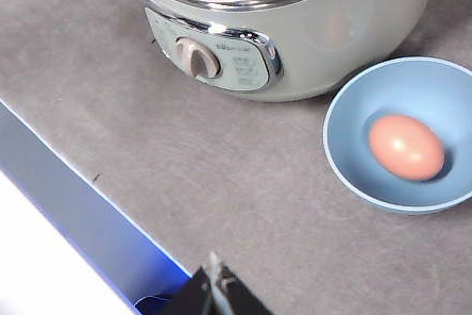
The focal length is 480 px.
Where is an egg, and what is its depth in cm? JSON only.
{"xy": [405, 148], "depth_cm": 35.4}
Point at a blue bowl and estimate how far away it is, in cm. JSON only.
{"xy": [434, 90], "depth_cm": 36.8}
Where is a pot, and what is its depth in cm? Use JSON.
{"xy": [266, 15], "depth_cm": 31.6}
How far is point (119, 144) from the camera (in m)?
0.468
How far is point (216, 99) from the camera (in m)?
0.459
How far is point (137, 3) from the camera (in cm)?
53.0
